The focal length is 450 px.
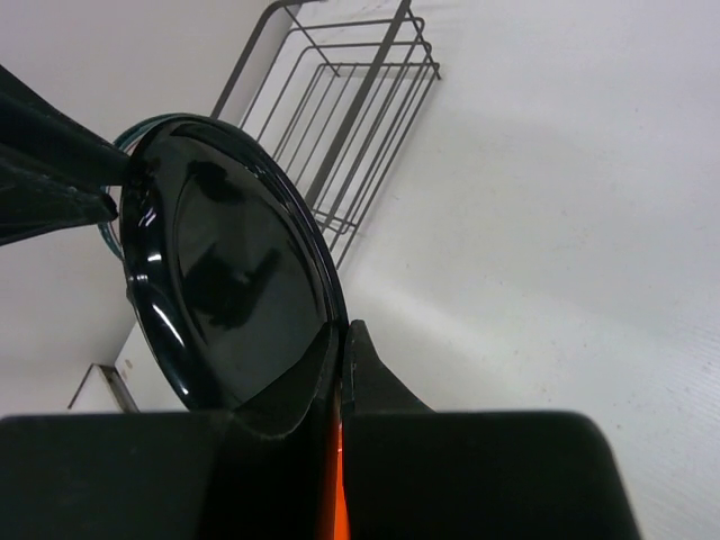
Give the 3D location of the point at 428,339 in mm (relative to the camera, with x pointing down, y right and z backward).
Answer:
(58, 58, -393)

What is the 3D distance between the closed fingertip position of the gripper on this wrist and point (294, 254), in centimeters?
4.1

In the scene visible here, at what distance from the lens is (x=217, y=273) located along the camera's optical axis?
0.649 feet

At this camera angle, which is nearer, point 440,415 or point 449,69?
point 440,415

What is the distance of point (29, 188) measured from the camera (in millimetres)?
179

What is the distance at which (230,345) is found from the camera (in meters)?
0.206

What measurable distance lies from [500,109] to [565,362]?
244 millimetres

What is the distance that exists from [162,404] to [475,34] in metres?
0.613

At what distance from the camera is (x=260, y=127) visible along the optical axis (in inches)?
27.08

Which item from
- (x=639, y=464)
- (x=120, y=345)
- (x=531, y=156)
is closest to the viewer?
(x=639, y=464)

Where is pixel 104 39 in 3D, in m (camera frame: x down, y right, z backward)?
(-0.327, -0.362, -0.616)

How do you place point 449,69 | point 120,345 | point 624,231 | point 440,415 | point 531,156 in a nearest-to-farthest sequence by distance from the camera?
point 440,415 < point 624,231 < point 531,156 < point 449,69 < point 120,345

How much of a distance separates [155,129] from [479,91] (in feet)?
1.176

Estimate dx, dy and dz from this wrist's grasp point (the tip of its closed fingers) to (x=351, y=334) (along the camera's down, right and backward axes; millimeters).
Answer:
(-2, 2, 22)

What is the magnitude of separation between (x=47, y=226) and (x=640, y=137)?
1.270 feet

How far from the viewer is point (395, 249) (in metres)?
0.447

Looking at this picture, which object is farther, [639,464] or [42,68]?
[42,68]

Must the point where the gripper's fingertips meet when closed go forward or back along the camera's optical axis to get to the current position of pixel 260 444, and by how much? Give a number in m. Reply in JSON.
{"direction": "back", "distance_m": 0.107}

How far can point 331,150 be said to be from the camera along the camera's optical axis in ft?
1.284

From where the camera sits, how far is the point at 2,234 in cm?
19.3

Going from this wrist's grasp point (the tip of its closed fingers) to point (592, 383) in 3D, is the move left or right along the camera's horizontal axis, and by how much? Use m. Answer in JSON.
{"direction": "right", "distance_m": 0.164}

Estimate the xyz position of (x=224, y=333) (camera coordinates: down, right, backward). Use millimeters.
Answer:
(28, -64, -206)

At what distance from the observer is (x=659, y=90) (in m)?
0.336

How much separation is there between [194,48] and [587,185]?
0.631 m

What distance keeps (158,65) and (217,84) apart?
97 mm

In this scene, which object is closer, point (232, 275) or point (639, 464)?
point (232, 275)

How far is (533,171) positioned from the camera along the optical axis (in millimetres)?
381
